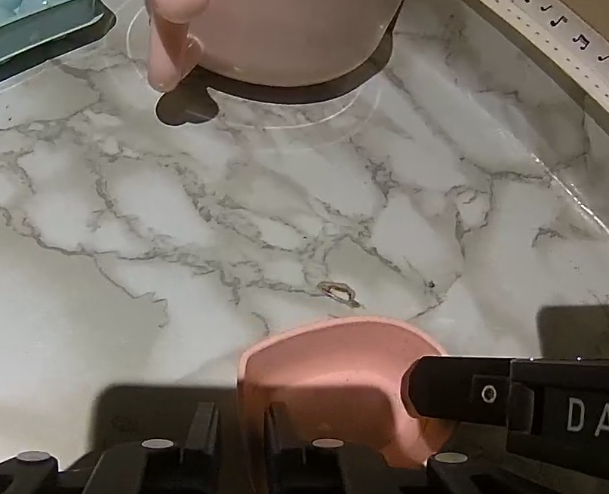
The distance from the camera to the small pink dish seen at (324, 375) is 7in.
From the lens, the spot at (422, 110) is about 11in away.
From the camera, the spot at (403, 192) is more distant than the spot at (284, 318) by 2in.
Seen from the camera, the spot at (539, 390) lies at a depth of 4in.
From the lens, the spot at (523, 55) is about 10in away.
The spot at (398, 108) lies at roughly 11in from the camera.
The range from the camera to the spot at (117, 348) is 7in.
